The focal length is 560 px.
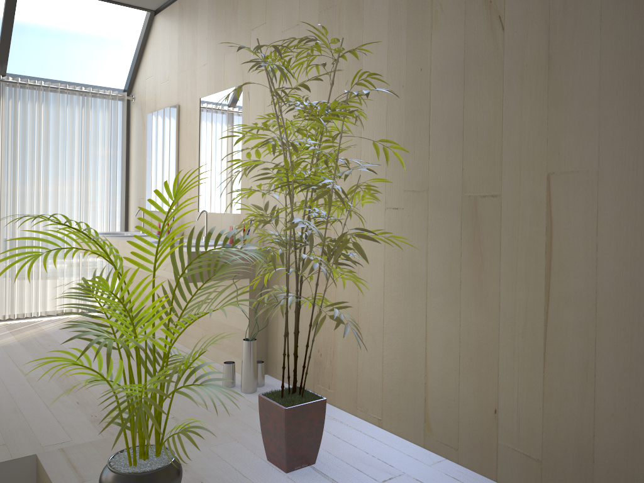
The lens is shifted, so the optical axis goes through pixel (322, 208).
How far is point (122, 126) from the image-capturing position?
5336 millimetres

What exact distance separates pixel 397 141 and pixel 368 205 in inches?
13.8

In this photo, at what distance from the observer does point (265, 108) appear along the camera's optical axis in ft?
11.4

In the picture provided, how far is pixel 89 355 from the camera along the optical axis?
149 inches

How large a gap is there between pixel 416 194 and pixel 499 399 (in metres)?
0.90

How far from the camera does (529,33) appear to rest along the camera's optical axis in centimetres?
203

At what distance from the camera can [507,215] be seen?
6.88ft

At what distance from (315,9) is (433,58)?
0.97m

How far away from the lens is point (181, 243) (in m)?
1.94

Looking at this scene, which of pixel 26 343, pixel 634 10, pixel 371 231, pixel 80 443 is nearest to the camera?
pixel 634 10

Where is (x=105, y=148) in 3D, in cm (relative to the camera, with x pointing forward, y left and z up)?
(527, 205, 56)

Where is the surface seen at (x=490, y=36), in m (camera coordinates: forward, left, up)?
(2.16, -0.66, 0.67)

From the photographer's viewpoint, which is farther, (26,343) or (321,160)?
(26,343)

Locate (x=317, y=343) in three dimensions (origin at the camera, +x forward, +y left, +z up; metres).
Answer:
(3.02, 0.03, -0.74)

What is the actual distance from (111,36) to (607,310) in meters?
15.2

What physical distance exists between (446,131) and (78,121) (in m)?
3.92

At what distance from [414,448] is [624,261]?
1215 millimetres

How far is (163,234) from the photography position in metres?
1.76

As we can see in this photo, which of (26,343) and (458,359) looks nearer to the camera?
(458,359)

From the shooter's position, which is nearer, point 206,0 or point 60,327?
point 206,0

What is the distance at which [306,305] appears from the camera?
3.10 m

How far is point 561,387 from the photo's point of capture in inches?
75.5

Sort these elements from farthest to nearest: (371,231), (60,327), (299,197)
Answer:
(60,327) → (299,197) → (371,231)
